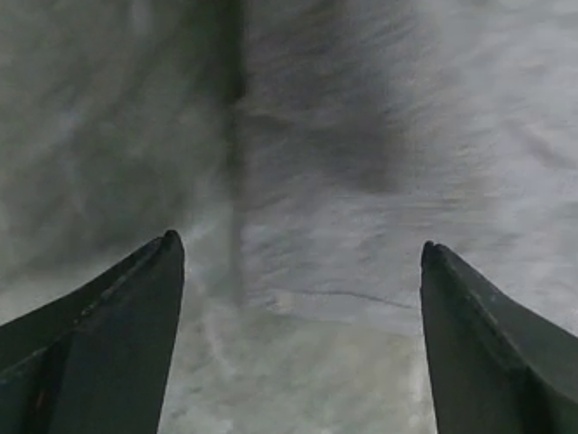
In the left-right direction, how far is the fabric at (505, 135) from the fingers?
(a) right: 6cm
(b) left: 6cm

(a) right: 6cm

what is distance of the fabric at (505, 135) to the camera
(a) 32cm
(b) 12cm
(c) 20cm

(c) 20cm

